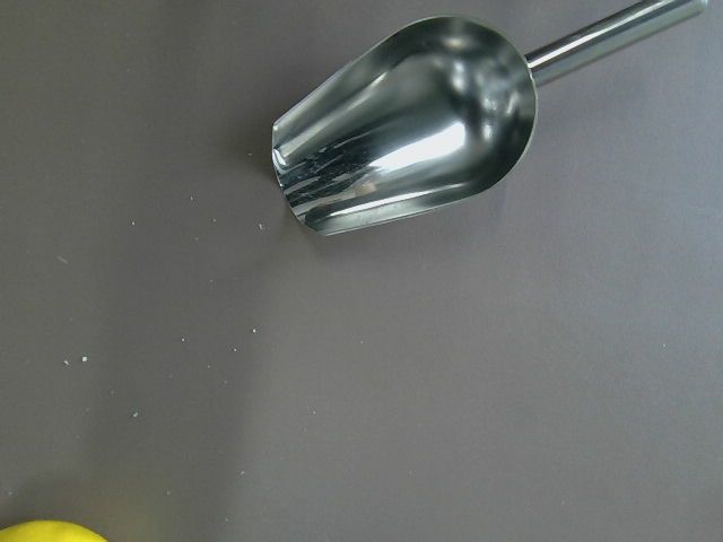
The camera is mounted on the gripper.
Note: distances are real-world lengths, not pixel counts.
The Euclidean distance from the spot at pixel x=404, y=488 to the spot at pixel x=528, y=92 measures 10 inches.
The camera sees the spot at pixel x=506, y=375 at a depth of 13 inches.
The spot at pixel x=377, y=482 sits 13 inches from the camera.
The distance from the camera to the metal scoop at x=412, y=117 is 11 inches.
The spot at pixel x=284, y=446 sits 13 inches from the camera.
